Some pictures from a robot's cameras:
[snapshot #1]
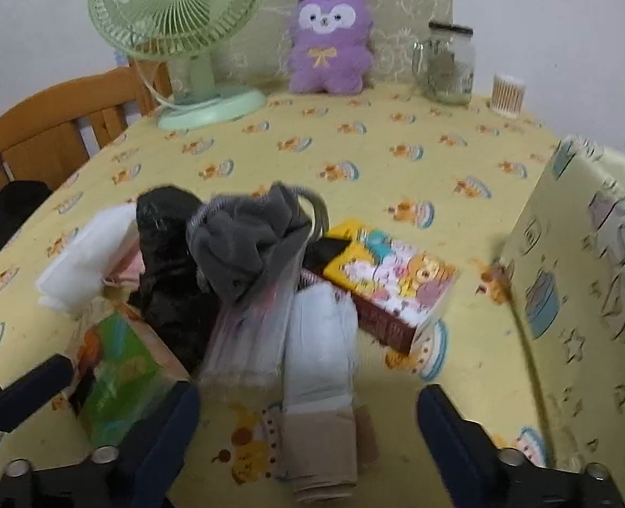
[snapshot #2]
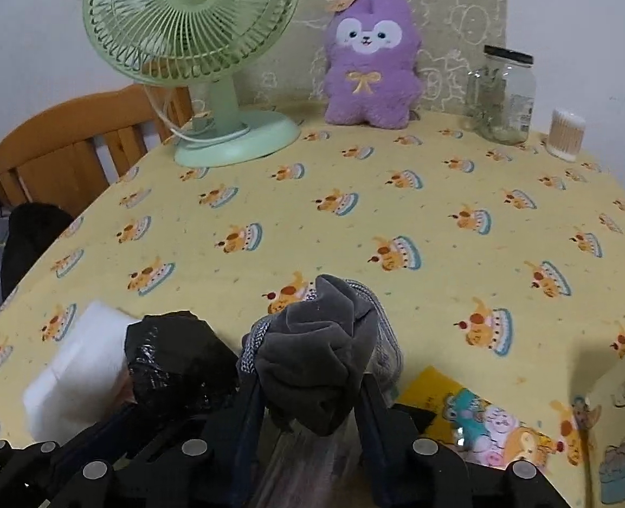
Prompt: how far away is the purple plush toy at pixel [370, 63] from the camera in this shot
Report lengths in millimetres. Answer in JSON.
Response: {"estimate_mm": 388}

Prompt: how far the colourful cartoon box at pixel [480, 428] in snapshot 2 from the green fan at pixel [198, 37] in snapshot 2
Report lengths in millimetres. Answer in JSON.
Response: {"estimate_mm": 356}

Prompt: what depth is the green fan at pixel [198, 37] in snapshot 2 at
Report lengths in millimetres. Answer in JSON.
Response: {"estimate_mm": 255}

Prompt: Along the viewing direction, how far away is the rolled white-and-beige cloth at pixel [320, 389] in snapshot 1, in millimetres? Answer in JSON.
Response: {"estimate_mm": 121}

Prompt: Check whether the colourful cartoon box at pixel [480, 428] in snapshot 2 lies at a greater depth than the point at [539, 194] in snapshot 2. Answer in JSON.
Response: {"estimate": false}

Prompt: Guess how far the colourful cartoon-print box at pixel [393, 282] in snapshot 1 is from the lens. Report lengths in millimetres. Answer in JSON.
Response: {"estimate_mm": 157}

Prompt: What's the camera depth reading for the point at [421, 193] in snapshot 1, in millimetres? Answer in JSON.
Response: {"estimate_mm": 258}

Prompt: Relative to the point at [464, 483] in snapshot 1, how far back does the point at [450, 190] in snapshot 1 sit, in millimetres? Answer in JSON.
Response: {"estimate_mm": 202}

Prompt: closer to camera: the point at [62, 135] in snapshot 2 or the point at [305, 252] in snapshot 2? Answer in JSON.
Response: {"estimate": "point at [305, 252] in snapshot 2"}

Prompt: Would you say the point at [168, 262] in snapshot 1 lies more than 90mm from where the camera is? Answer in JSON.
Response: {"estimate": true}

